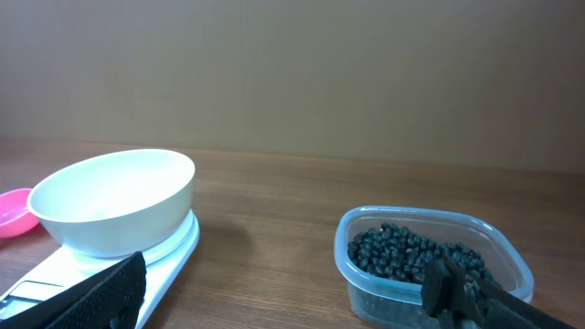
| lateral gap from the gripper to the white scale located at (68, 268) | left by 0.241 m |
| Euclidean distance to the bowl located at (111, 205) from fingertips | 0.377 m |
| remaining stroke from fingertips to the white scale located at (68, 268) | 0.168 m |
